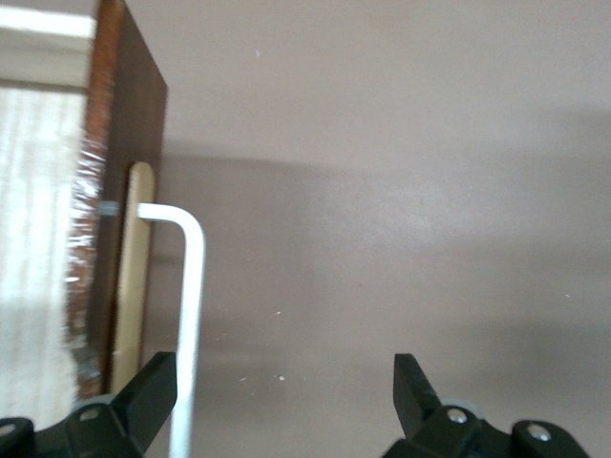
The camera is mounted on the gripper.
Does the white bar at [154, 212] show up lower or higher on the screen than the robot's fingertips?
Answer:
higher
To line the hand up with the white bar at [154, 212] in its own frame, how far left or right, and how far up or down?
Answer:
0.063 m left and 0.071 m up
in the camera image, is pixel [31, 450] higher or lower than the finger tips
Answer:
lower
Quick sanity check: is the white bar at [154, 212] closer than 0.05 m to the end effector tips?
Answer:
no
